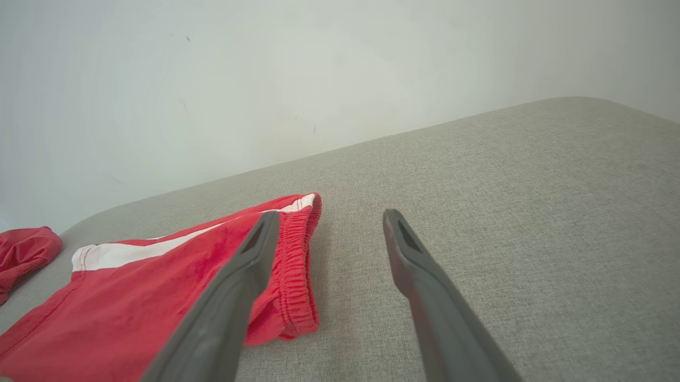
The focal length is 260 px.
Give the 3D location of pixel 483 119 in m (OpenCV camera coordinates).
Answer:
(0.216, -0.139, 0.391)

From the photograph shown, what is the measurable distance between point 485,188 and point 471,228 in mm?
58

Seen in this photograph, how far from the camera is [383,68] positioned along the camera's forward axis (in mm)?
534

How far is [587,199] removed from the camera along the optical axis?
0.666 ft

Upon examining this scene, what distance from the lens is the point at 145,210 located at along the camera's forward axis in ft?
1.44

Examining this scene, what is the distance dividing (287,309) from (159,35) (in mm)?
660

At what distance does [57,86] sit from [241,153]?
47.1cm

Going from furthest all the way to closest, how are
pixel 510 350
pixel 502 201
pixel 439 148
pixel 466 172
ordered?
pixel 439 148, pixel 466 172, pixel 502 201, pixel 510 350

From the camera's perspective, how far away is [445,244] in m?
0.21

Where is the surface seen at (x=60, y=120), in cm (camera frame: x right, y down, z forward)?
(-72.7, -23.3, 63.1)

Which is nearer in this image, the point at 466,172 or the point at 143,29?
the point at 466,172

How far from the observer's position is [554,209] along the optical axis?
0.20 m

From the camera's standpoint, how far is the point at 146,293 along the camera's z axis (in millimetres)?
237

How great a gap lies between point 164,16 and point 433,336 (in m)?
0.73

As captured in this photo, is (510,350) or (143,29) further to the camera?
(143,29)

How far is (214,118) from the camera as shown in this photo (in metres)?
0.61

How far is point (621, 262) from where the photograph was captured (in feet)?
0.52

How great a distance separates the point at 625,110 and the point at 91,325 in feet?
2.17

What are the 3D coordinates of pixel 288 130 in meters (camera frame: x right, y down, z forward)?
(-0.124, -0.191, 0.613)

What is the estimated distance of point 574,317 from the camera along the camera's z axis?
0.470ft

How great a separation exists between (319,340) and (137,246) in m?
0.28

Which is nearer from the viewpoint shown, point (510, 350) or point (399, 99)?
point (510, 350)

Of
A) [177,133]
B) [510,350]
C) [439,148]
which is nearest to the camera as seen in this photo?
[510,350]
